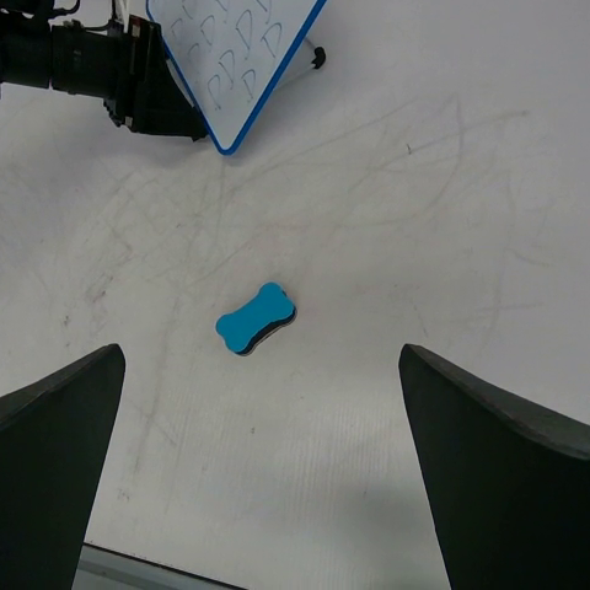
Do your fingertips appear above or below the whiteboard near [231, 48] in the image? In the image, the fingertips are below the whiteboard near [231, 48].
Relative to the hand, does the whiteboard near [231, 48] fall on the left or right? I'd say left.
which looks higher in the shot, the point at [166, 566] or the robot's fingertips In the shot, the robot's fingertips appear higher than the point at [166, 566].
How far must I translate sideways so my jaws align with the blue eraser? For the blue eraser: 14 mm to the left.
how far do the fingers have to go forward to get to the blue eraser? Around 181 mm to go.
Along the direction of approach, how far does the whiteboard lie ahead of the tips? 416 mm.
